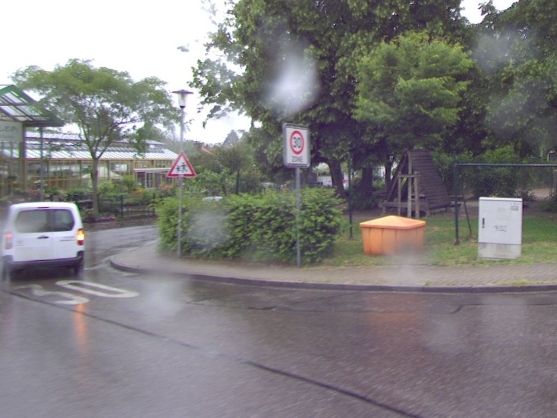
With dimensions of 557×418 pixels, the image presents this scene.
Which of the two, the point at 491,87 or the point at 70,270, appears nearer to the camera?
the point at 70,270

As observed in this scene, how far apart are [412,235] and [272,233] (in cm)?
351

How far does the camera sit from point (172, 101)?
31.8 meters

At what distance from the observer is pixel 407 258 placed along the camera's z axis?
11086 mm

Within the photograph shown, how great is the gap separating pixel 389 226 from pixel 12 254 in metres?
8.77

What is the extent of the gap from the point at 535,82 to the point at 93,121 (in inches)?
897

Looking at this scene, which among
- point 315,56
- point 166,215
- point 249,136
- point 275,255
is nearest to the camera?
point 275,255

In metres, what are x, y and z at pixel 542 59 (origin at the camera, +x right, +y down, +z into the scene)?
(9.10, -4.94, 17.72)

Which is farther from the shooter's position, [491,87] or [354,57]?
[491,87]

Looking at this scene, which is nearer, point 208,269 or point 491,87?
point 208,269

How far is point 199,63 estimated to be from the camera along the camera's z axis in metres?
30.0

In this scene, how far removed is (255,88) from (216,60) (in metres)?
10.3

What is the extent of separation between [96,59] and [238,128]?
1227cm

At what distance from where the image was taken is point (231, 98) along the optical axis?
2899 cm

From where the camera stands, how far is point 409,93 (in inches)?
560

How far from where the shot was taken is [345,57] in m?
17.7

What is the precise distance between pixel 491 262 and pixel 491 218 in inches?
33.0

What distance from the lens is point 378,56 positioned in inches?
548

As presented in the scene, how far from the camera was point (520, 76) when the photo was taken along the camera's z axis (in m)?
17.0

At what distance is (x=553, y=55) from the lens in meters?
16.6

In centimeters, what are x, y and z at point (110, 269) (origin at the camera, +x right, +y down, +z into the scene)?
(-435, 150, 1503)

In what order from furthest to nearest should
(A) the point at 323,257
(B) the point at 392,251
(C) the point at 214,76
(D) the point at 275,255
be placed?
(C) the point at 214,76 > (D) the point at 275,255 > (A) the point at 323,257 > (B) the point at 392,251

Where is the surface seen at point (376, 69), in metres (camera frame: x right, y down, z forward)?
(2.66, -3.64, 14.43)
